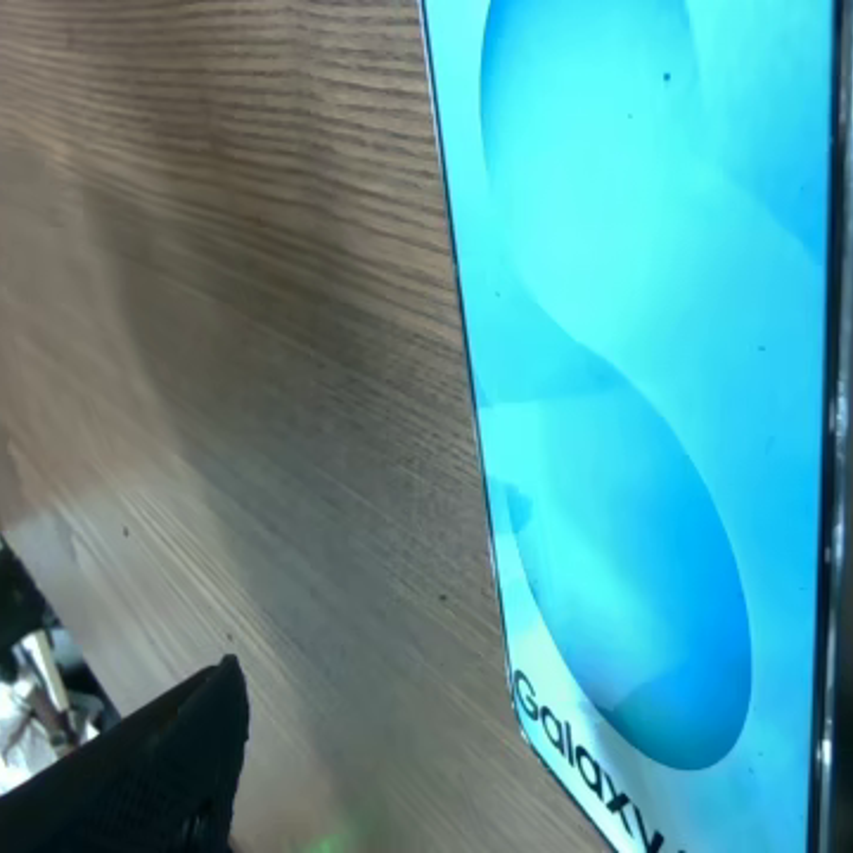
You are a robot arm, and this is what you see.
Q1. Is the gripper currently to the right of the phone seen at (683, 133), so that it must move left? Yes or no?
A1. no

